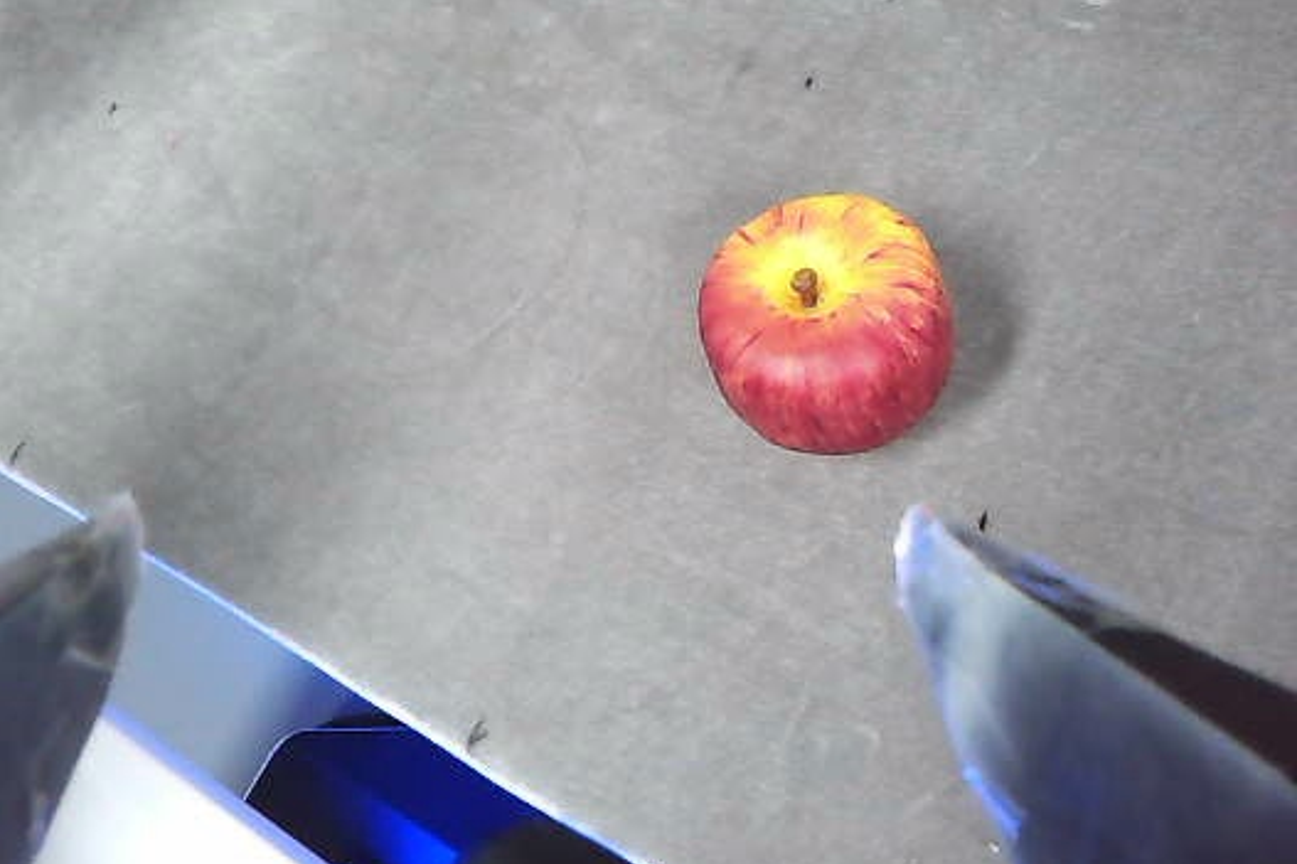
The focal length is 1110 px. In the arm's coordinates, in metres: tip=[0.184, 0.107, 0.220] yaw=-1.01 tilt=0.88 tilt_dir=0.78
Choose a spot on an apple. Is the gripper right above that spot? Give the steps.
Apple: pixel (823, 296)
Spot straight below the gripper: (714, 754)
Error right in the image ≈ 0.045 m
Error up in the image ≈ 0.107 m
Image right, in the arm's axes = (cos(yaw), sin(yaw)) = (cos(-1.01), sin(-1.01)) = (0.532, -0.847)
Image up, in the arm's axes = (-sin(yaw), cos(yaw)) = (0.847, 0.532)
Move = error right × image right + error up × image up = 0.045 × (0.532, -0.847) + 0.107 × (0.847, 0.532) = (0.115, 0.019) m
Goal = tip + move = (0.184, 0.107) + (0.115, 0.019) = (0.299, 0.126) m
Length of the move = √(0.115² + 0.019²) = 0.117 m
Lined up (within 0.02 m)? 0.117 ≥ 0.02, so no
